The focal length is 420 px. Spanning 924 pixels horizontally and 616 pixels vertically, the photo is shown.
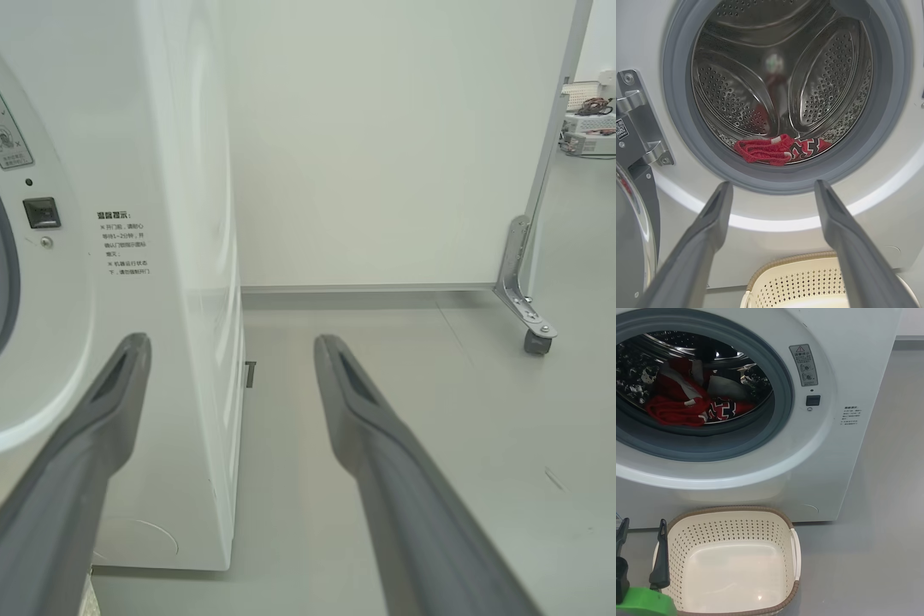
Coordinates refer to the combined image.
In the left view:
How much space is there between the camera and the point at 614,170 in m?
2.126

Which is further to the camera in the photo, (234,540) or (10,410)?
(234,540)

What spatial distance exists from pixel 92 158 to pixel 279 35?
60.7cm

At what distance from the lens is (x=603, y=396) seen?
0.805 metres

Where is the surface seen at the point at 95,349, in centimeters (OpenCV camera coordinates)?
(-15.9, 3.0, 29.3)

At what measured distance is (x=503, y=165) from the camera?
0.866m

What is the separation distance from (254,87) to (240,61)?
0.152 feet

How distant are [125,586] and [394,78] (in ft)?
2.828

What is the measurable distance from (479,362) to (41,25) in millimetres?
850

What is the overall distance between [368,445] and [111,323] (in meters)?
0.251

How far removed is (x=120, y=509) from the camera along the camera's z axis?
38.8cm

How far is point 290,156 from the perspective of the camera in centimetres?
81.5

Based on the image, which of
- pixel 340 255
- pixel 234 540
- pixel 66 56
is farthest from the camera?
pixel 340 255

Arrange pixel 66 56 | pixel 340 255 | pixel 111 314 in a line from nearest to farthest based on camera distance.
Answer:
pixel 66 56
pixel 111 314
pixel 340 255

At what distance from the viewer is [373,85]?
77.3 centimetres

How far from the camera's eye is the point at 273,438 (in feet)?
2.207

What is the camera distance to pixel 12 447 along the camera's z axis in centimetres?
33.0

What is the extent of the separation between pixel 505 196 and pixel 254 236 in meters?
0.478

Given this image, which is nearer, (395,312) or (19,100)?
(19,100)

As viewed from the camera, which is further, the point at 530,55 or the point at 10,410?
the point at 530,55

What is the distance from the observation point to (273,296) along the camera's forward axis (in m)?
1.055

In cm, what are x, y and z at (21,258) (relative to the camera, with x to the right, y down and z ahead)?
(-20.4, -3.7, 27.0)

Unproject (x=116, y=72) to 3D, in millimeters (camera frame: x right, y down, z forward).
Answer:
(-101, -126, 214)
